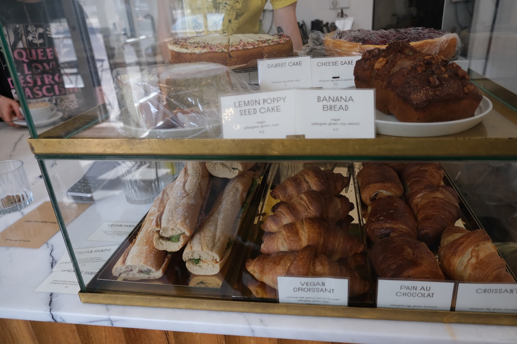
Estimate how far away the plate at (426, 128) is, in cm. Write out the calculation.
Edges: (375, 124), (492, 109)
Physical size ≈ 15.4 cm
Size in pixels = sqrt((492 - 375)^2 + (124 - 109)^2) = 118 px
Focal length ≈ 380 px
Depth = focal length * physical size / size in pixels = 380 * 15.4 / 118 = 49.6 cm
